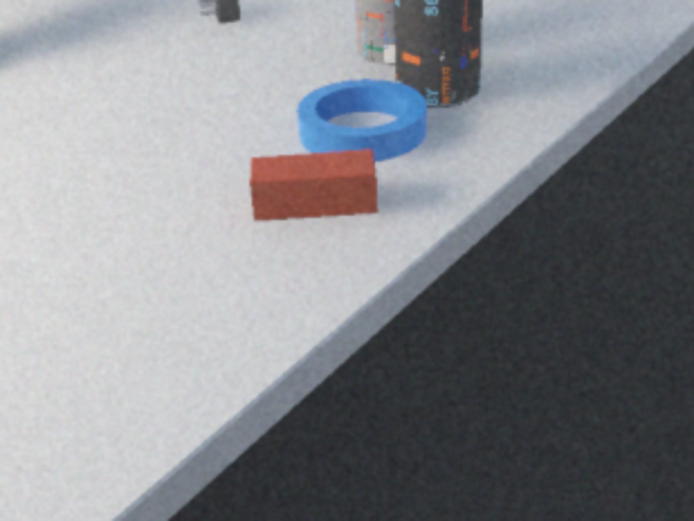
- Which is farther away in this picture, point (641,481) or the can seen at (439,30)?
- point (641,481)
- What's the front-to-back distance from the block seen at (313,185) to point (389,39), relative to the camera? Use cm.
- 21.0 cm
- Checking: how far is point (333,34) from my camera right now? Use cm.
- 105.1 cm
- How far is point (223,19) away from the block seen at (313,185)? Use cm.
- 39.5 cm
